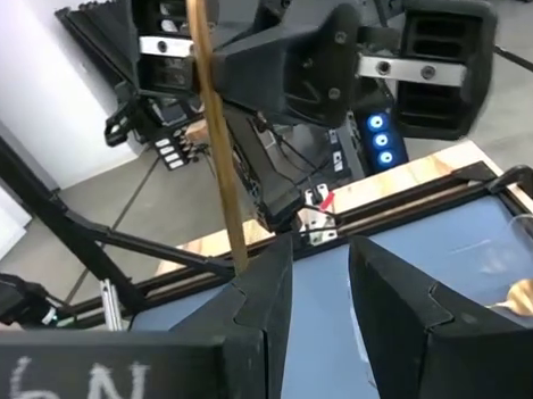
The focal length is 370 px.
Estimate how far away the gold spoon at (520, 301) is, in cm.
46.8
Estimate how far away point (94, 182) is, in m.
4.468
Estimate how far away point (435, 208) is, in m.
0.650
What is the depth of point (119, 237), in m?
0.675
